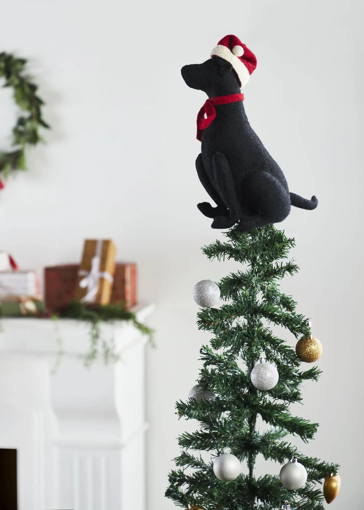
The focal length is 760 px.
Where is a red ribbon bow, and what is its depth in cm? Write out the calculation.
Position in the image: (212, 111)
Edge pixels: (197, 136), (243, 94)
Span in the image = √((243 - 197)² + (136 - 94)²) = 62 px
Real span ≈ 9.6 cm
Depth = focal length · real span / span in the image = 760 · 9.6 / 62 = 117.7 cm
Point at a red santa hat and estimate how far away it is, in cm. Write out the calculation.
Position in the image: (236, 56)
Edge pixels: (221, 38), (250, 74)
Span in the image = √((250 - 221)² + (74 - 38)²) = 46 px
Real span ≈ 6.9 cm
Depth = focal length · real span / span in the image = 760 · 6.9 / 46 = 114.0 cm
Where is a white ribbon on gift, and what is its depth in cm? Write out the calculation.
Position in the image: (94, 275)
Edge pixels: (87, 301), (102, 239)
Span in the image = √((102 - 87)² + (301 - 239)²) = 64 px
Real span ≈ 13.5 cm
Depth = focal length · real span / span in the image = 760 · 13.5 / 64 = 160.3 cm
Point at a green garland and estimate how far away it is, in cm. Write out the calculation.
Position in the image: (94, 321)
Edge pixels: (53, 315), (151, 337)
Span in the image = √((151 - 53)² + (337 - 315)²) = 100 px
Real span ≈ 21.0 cm
Depth = focal length · real span / span in the image = 760 · 21.0 / 100 = 159.6 cm
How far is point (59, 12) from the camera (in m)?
1.712
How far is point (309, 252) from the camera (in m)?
1.619
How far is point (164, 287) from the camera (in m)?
1.706
